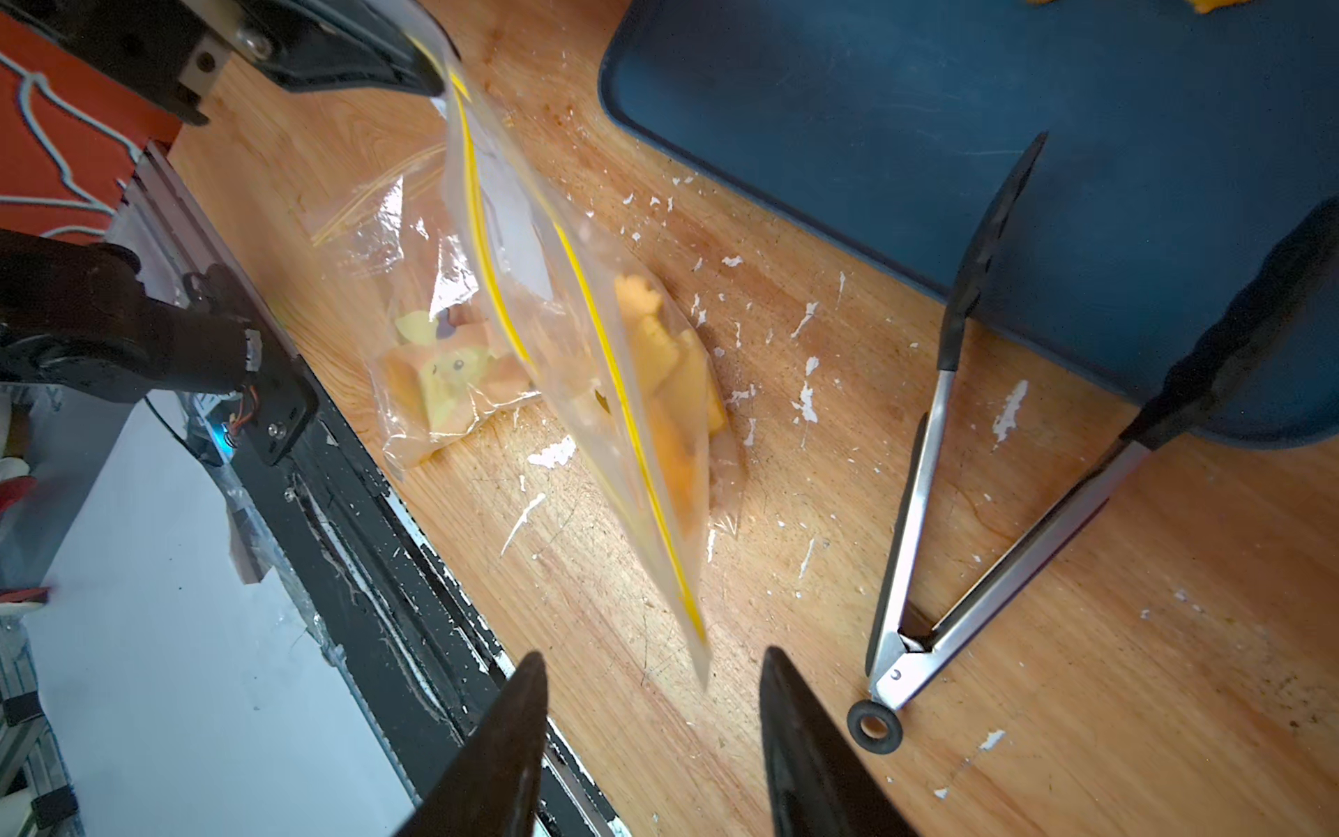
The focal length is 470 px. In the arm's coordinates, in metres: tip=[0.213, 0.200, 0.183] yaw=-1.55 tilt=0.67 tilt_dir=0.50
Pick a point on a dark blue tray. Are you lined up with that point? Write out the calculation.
Dark blue tray: pixel (867, 111)
Where the gripper would land, going straight down: (766, 547)
Error right in the picture ≈ 0.058 m
Error up in the picture ≈ 0.213 m
Picture right, in the arm's axes = (cos(yaw), sin(yaw)) = (cos(-1.55), sin(-1.55)) = (0.021, -1.000)
Picture up, in the arm's axes = (-sin(yaw), cos(yaw)) = (1.000, 0.021)
Move = error right × picture right + error up × picture up = 0.058 × (0.021, -1.000) + 0.213 × (1.000, 0.021) = (0.214, -0.054) m
Target = tip + move = (0.213, 0.200) + (0.214, -0.054) = (0.427, 0.146) m
Distance to move = √(0.214² + (-0.054)²) = 0.221 m
Lined up (within 0.02 m)? 0.221 ≥ 0.02, so no
